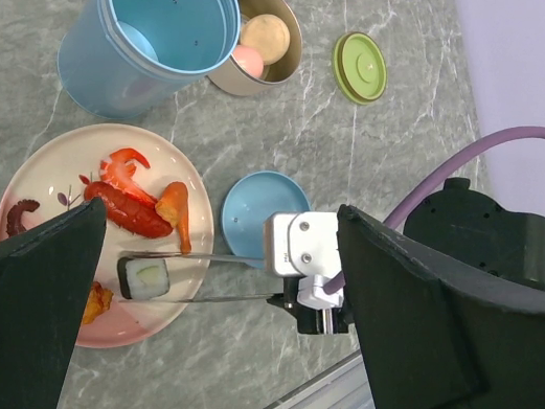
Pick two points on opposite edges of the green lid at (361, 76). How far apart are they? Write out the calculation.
Real size: about 10.8 cm
Edges: (348, 35), (370, 101)
Size in the image = sqrt((370 - 348)^2 + (101 - 35)^2) = 70 px
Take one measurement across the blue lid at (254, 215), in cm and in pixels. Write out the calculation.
Real size: about 10.8 cm
Edges: (227, 244), (290, 178)
Size in the image = sqrt((290 - 227)^2 + (244 - 178)^2) = 91 px
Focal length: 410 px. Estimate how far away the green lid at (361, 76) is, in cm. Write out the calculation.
Distance = focal length * real size / size in the image = 410 * 10.8 / 70 = 63.3 cm
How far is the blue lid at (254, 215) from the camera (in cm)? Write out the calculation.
Distance = focal length * real size / size in the image = 410 * 10.8 / 91 = 48.7 cm
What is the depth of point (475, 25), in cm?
88.7
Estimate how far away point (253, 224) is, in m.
0.486
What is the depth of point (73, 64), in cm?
35.2
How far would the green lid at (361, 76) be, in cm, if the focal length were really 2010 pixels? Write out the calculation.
Distance = focal length * real size / size in the image = 2010 * 10.8 / 70 = 310.1 cm
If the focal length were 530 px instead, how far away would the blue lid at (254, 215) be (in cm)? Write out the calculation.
Distance = focal length * real size / size in the image = 530 * 10.8 / 91 = 62.9 cm
